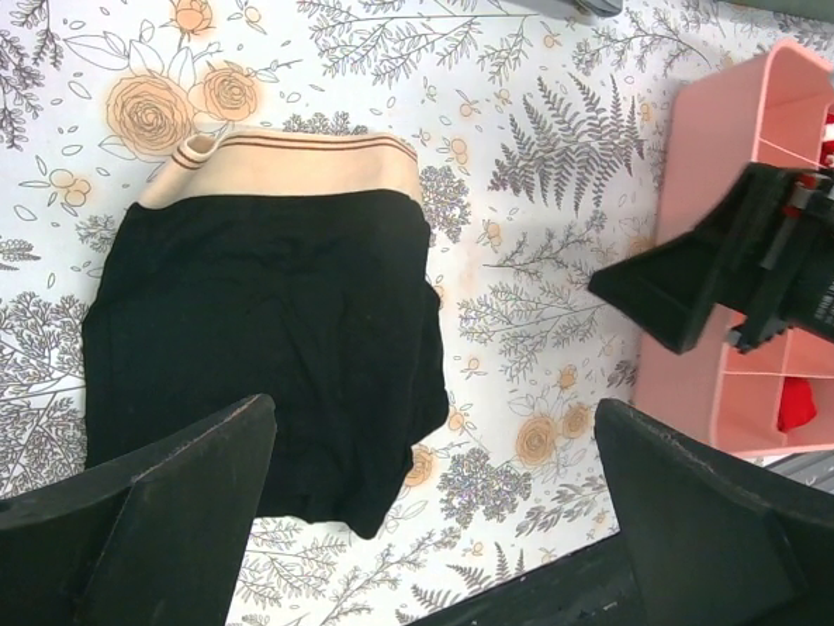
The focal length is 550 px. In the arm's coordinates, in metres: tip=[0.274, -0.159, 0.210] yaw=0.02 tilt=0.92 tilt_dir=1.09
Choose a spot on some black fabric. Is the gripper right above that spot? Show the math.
Black fabric: pixel (298, 301)
Going straight down, the gripper lands at: (263, 347)
Gap right in the image ~ 0.019 m
Gap up in the image ~ 0.025 m
Image right, in the arm's axes = (cos(yaw), sin(yaw)) = (cos(0.02), sin(0.02)) = (1.000, 0.020)
Image up, in the arm's axes = (-sin(yaw), cos(yaw)) = (-0.020, 1.000)
Move = gap right * image right + gap up * image up = 0.019 * (1.000, 0.020) + 0.025 * (-0.020, 1.000) = (0.018, 0.025) m
New position = tip + move = (0.274, -0.159) + (0.018, 0.025) = (0.292, -0.134) m
Distance to move = sqrt(0.018**2 + 0.025**2) = 0.031 m
Lined up (within 0.02 m)? 0.031 >= 0.02, so no
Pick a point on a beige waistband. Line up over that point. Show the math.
Beige waistband: pixel (260, 161)
Going straight down, the gripper lands at: (263, 347)
Gap right in the image ~ 0.002 m
Gap up in the image ~ 0.099 m
Image right, in the arm's axes = (cos(yaw), sin(yaw)) = (cos(0.02), sin(0.02)) = (1.000, 0.020)
Image up, in the arm's axes = (-sin(yaw), cos(yaw)) = (-0.020, 1.000)
Move = gap right * image right + gap up * image up = 0.002 * (1.000, 0.020) + 0.099 * (-0.020, 1.000) = (0.000, 0.099) m
New position = tip + move = (0.274, -0.159) + (0.000, 0.099) = (0.274, -0.060) m
Distance to move = sqrt(0.000**2 + 0.099**2) = 0.099 m
Already lined up (within 0.02 m)? 0.099 >= 0.02, so no
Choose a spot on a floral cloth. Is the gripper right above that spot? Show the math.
Floral cloth: pixel (532, 116)
Going straight down, the gripper lands at: (263, 347)
Gap right in the image ~ 0.190 m
Gap up in the image ~ 0.151 m
Image right, in the arm's axes = (cos(yaw), sin(yaw)) = (cos(0.02), sin(0.02)) = (1.000, 0.020)
Image up, in the arm's axes = (-sin(yaw), cos(yaw)) = (-0.020, 1.000)
Move = gap right * image right + gap up * image up = 0.190 * (1.000, 0.020) + 0.151 * (-0.020, 1.000) = (0.187, 0.155) m
New position = tip + move = (0.274, -0.159) + (0.187, 0.155) = (0.461, -0.004) m
Distance to move = sqrt(0.187**2 + 0.155**2) = 0.243 m
Lined up (within 0.02 m)? 0.243 >= 0.02, so no
